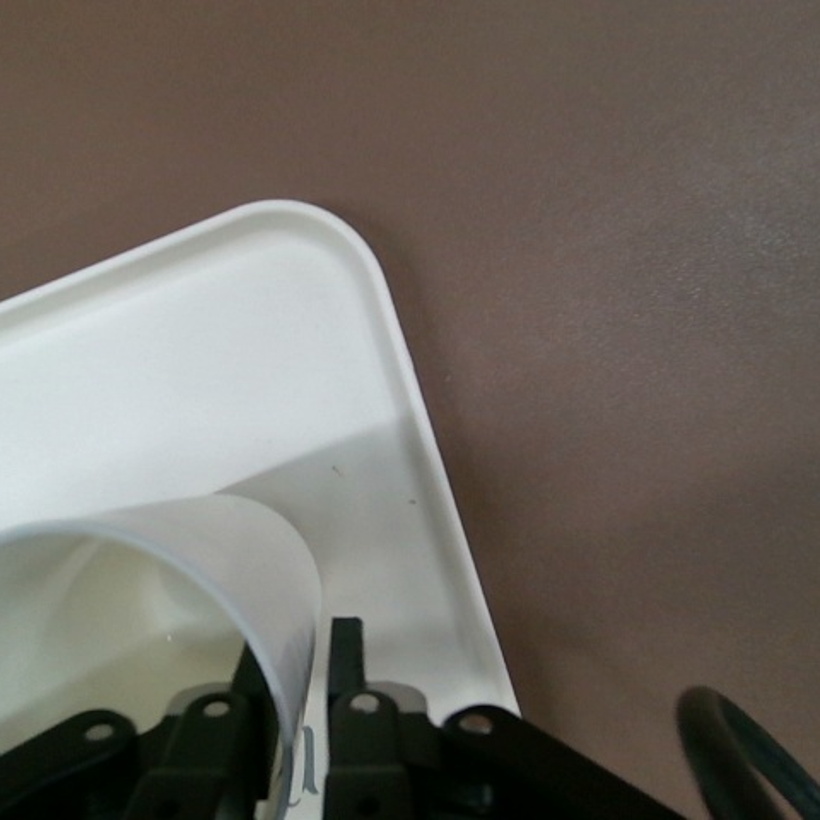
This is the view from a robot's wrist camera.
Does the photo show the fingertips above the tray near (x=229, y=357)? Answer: no
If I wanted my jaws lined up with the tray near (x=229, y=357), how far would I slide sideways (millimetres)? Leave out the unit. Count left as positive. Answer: 25
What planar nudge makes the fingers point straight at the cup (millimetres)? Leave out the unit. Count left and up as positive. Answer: 55, 1
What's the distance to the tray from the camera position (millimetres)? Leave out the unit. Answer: 200
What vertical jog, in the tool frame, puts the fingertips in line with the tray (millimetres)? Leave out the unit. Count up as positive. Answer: 72
